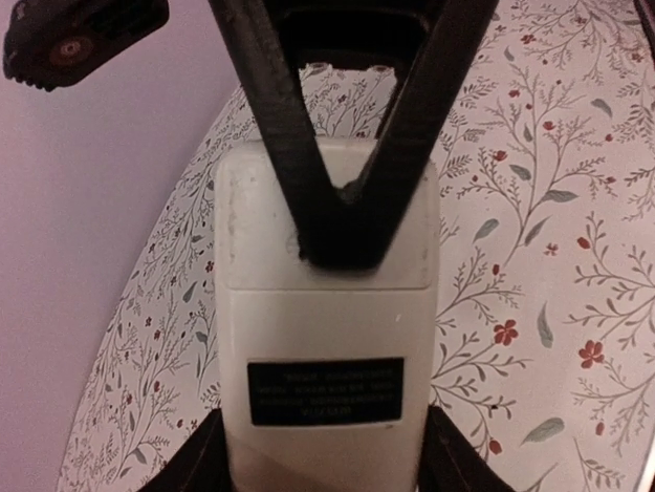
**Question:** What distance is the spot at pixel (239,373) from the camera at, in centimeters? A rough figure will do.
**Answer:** 8 centimeters

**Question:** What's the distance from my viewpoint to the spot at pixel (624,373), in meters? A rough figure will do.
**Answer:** 0.16 meters

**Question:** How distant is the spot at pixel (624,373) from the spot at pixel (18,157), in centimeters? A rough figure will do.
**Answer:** 75 centimeters

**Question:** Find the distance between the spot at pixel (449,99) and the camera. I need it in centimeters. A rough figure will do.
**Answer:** 6 centimeters

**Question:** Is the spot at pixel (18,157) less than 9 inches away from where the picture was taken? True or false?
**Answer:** False

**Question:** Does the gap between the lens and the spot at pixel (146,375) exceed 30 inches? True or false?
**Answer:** False

